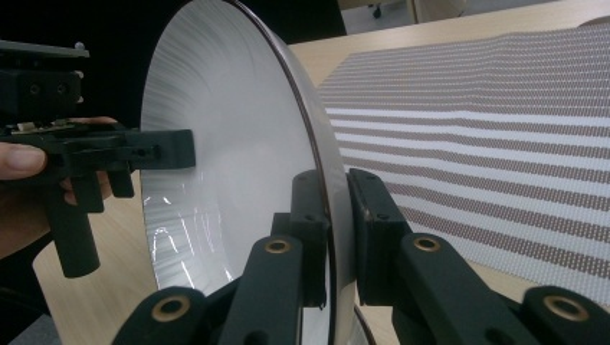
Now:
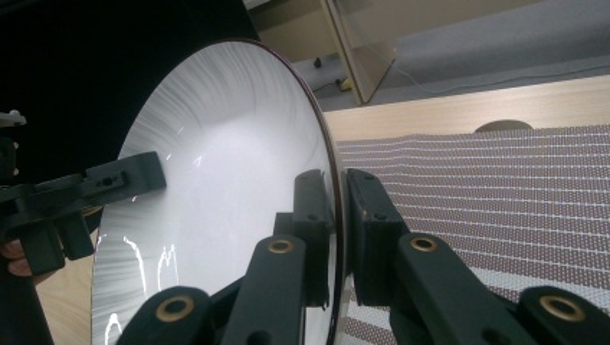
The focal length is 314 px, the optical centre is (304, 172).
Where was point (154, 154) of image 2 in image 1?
moved
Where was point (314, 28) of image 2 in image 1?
out of view
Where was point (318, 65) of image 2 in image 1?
[377, 15]
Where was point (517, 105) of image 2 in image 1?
out of view
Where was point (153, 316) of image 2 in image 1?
on the gripper
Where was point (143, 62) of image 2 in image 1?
out of view
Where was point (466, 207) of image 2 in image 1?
[565, 79]
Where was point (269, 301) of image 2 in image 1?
on the gripper
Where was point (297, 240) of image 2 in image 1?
on the gripper
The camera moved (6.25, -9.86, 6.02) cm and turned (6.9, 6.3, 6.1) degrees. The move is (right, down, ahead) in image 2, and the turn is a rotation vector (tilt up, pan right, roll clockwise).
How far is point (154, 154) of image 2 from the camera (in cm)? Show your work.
Same point in image 1: it moved, so can't triangulate
Depth ≈ 19.2 cm
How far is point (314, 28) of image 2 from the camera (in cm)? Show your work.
Same point in image 1: out of view, so can't triangulate
Depth ≈ 161.2 cm
